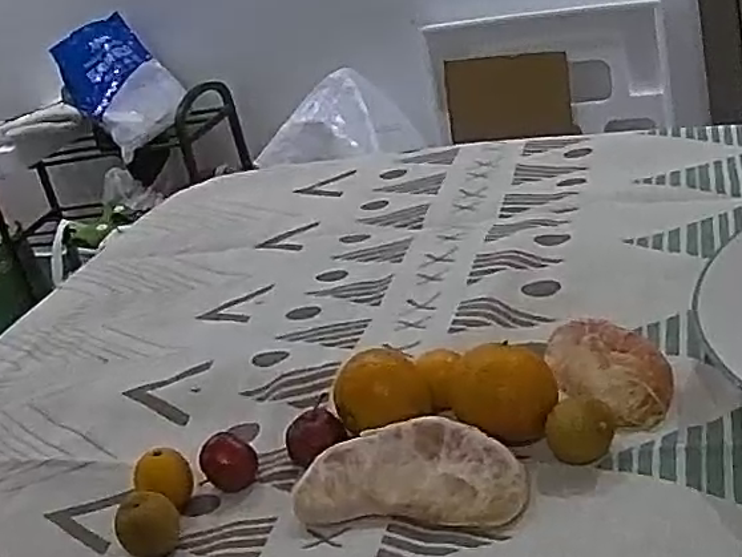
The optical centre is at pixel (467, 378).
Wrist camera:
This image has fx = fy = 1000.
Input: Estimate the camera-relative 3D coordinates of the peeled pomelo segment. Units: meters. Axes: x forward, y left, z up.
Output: 0.362, 0.022, -0.053
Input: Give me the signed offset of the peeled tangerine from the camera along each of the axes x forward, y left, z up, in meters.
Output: 0.394, -0.054, -0.015
